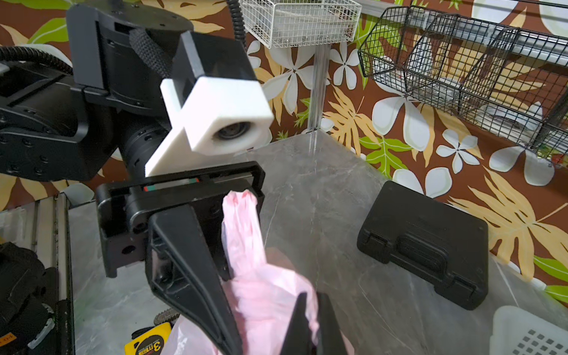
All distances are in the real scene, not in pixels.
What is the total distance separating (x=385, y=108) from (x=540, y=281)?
499 millimetres

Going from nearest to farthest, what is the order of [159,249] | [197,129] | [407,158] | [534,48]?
[197,129] → [159,249] → [534,48] → [407,158]

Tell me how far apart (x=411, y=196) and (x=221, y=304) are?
21.30 inches

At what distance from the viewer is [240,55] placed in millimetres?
118

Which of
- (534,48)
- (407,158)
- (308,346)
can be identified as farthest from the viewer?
(407,158)

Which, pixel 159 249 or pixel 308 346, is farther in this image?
pixel 159 249

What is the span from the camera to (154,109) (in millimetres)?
191

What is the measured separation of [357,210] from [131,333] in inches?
18.91

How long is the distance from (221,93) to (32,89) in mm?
187

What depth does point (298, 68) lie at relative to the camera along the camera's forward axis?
800mm

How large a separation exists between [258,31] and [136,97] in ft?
1.440

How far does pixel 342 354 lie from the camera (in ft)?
0.218

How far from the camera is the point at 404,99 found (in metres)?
0.623

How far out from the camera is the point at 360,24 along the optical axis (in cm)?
65.5

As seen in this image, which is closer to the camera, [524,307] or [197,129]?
[197,129]

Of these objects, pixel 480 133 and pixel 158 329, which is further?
pixel 480 133

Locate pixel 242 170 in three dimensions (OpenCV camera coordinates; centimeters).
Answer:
(-3.0, -0.5, 19.4)

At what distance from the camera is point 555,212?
1.405 ft

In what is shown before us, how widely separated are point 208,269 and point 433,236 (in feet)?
1.580

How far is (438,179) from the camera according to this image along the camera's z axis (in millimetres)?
611

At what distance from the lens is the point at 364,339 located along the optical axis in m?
0.410

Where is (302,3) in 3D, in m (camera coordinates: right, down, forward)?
(0.052, -0.443, 0.661)

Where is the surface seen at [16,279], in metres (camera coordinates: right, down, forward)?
(-0.324, 0.114, 0.352)
